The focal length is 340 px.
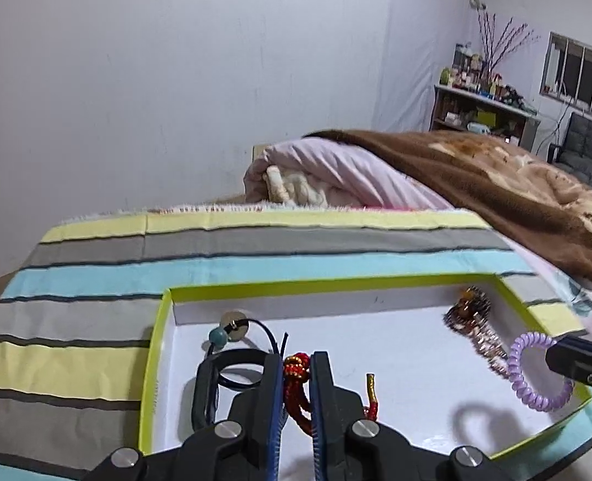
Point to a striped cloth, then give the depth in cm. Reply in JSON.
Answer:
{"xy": [244, 244], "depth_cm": 33.0}

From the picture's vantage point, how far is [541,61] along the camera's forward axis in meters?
1.736

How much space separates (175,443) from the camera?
0.149 metres

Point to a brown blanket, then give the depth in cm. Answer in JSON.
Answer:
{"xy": [545, 205], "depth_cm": 58.1}

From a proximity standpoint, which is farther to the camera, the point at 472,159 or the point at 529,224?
the point at 472,159

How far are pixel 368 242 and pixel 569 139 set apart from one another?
2.388m

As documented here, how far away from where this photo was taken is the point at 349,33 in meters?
1.423

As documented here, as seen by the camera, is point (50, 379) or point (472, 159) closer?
point (50, 379)

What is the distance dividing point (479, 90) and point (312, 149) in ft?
7.001

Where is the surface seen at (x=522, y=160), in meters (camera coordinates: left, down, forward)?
(-0.871, -0.335, 1.071)

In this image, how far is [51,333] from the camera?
0.201 meters

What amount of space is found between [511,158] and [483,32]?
68.55 inches

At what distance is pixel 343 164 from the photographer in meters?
0.616

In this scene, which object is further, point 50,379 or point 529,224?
point 529,224

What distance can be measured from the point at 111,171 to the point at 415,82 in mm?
1836

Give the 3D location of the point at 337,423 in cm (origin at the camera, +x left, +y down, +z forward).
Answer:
(-1.0, 4.3, 7.1)

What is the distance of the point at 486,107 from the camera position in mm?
2031

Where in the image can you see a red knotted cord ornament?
[296,392]

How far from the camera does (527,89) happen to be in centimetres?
189.4

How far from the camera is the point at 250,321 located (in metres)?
0.236
